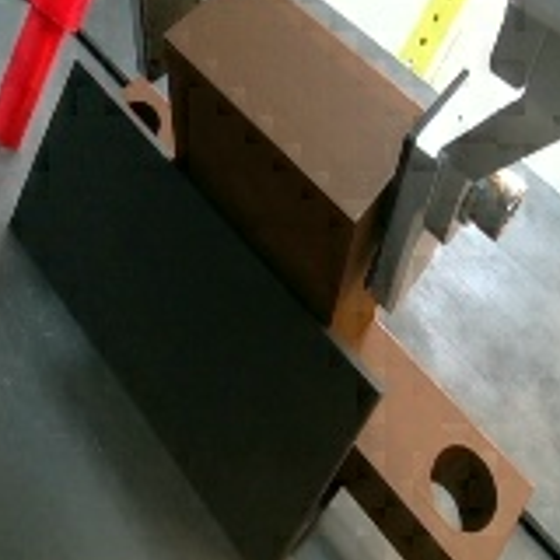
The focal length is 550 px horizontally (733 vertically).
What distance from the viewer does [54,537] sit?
0.11 meters

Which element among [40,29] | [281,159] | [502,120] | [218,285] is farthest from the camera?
[40,29]

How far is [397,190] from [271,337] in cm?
4.5

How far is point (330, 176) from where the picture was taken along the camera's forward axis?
0.12 metres

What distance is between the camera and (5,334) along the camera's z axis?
138 millimetres

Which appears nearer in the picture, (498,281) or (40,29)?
(40,29)

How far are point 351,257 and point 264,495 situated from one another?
53mm

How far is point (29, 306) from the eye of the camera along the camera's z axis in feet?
0.51

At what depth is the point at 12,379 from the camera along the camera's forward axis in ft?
0.42

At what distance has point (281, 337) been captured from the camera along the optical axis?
0.14m

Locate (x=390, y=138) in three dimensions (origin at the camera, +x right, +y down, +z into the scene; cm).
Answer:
(2.4, -2.3, 12.1)

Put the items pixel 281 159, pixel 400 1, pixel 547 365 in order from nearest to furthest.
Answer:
pixel 281 159, pixel 547 365, pixel 400 1

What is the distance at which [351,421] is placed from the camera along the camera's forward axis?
13.3 cm

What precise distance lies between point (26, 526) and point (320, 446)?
68 mm

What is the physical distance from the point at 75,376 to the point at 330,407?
6.9 cm

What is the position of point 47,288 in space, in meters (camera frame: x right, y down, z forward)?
(-0.073, 0.002, 0.167)

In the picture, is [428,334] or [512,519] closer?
[512,519]

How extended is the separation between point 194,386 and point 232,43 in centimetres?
6.8

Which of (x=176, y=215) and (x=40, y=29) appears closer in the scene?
(x=176, y=215)

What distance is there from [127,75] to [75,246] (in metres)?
0.32

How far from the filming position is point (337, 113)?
4.83 inches

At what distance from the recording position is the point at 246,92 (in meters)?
0.12

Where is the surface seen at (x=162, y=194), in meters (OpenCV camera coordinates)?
(-0.033, -0.018, 0.153)
